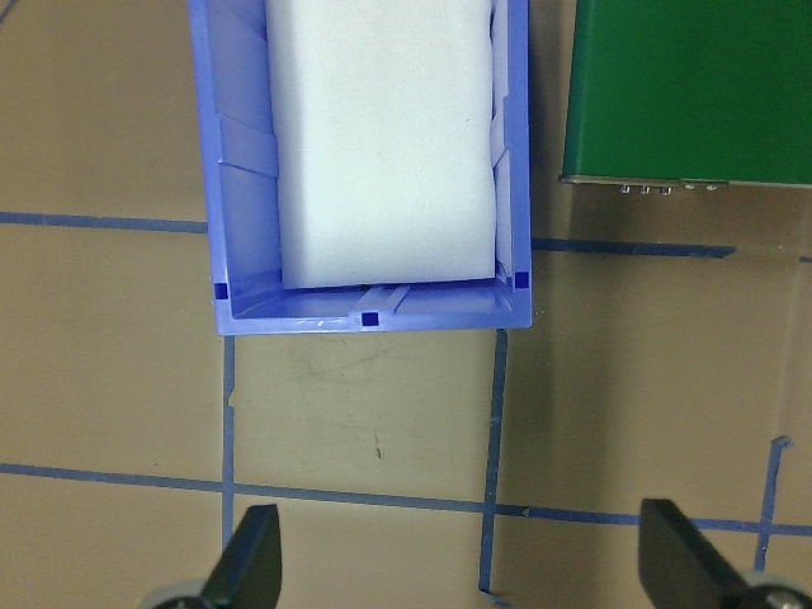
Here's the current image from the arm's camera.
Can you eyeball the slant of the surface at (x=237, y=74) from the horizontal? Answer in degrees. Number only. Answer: 88
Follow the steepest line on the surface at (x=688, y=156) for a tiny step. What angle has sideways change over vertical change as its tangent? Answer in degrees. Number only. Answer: 87
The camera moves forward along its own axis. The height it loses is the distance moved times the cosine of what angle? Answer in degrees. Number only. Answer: 10
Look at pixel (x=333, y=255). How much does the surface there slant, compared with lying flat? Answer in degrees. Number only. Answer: 5
